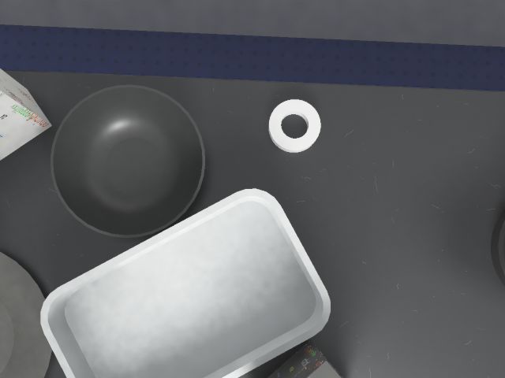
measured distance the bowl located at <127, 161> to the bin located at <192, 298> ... 17.7 cm
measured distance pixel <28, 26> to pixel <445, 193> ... 119.3 cm
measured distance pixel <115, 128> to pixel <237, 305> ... 24.9 cm
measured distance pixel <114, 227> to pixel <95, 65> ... 97.7 cm
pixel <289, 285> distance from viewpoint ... 89.9 cm
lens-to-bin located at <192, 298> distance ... 89.6 cm
